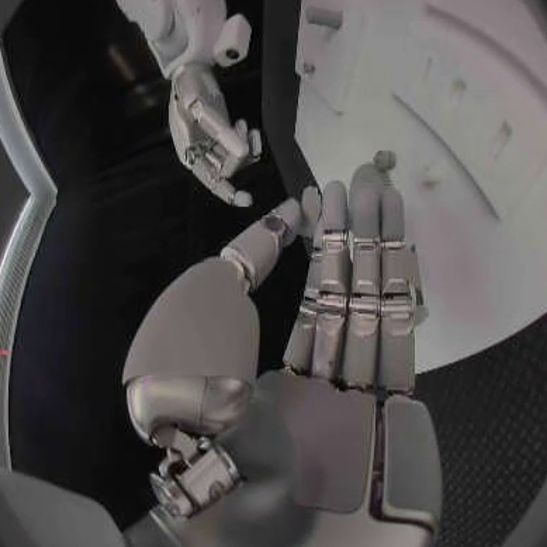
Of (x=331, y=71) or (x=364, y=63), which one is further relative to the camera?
(x=331, y=71)

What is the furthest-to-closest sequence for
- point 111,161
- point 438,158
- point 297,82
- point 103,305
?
point 111,161
point 103,305
point 297,82
point 438,158

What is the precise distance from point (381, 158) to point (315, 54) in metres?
0.163

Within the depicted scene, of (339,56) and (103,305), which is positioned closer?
(339,56)

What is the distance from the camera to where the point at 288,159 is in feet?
1.420

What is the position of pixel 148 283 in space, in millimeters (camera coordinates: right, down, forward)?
(-562, 40, 764)

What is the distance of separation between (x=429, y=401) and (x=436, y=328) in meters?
0.066

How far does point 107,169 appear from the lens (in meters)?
1.151

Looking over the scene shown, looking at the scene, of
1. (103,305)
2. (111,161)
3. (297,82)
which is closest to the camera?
(297,82)

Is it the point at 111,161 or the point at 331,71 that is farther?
the point at 111,161

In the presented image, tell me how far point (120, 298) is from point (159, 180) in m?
0.643

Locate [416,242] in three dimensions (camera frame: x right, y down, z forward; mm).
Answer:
(122, -20, 137)

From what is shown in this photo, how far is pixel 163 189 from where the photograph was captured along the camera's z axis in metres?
1.003

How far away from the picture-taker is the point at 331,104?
196mm

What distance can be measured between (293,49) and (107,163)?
5.482ft

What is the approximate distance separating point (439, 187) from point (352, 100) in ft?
0.414

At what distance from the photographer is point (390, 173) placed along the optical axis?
0.490ft

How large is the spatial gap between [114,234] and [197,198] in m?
0.549

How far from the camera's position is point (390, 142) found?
0.139m

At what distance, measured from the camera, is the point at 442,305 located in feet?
0.389

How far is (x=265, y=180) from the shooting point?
3.081 ft

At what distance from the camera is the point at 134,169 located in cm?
111.4

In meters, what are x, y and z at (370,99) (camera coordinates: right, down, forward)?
(0.093, -0.133, 0.142)
